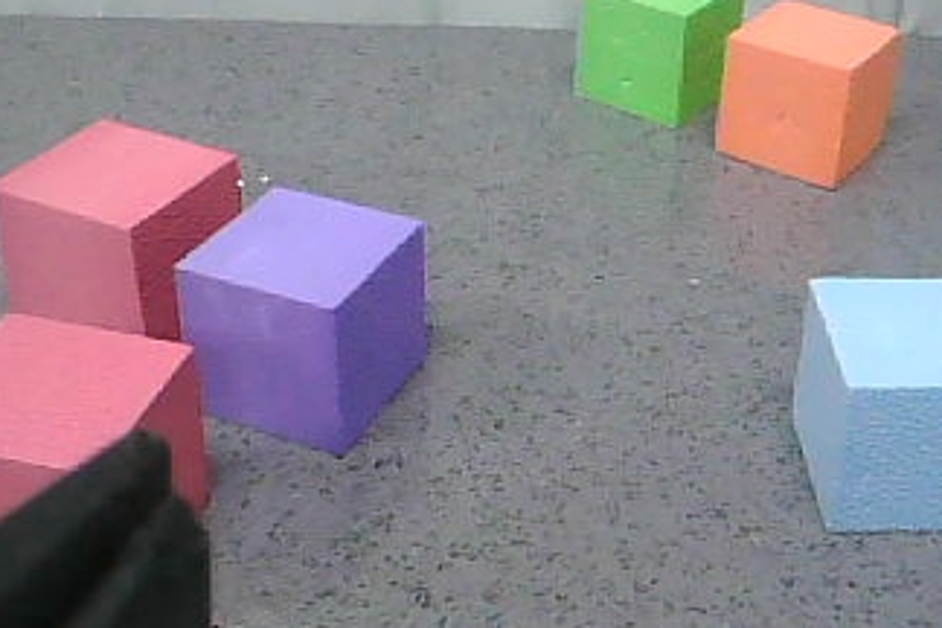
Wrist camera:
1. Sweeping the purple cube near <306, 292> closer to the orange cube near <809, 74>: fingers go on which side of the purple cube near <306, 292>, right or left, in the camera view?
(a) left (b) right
(a) left
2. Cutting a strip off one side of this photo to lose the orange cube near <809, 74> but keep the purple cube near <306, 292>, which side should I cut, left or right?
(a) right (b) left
(a) right
